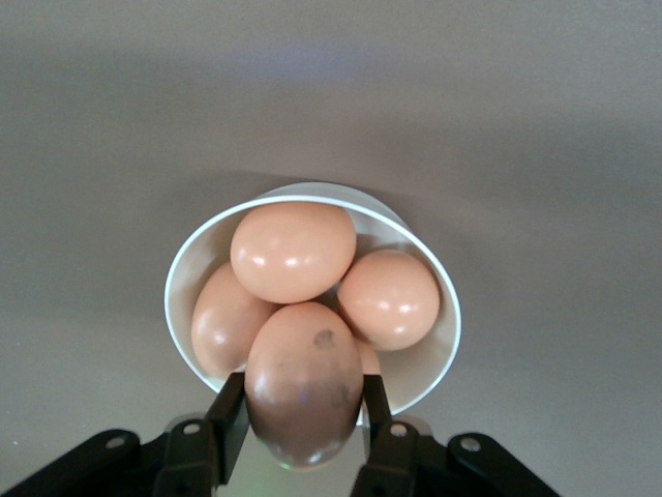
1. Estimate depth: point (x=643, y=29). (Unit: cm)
13.8cm
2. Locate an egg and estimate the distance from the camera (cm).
(x=303, y=380), 12.9cm
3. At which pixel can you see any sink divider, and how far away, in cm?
not in this picture
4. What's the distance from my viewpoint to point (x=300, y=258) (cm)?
14.1cm
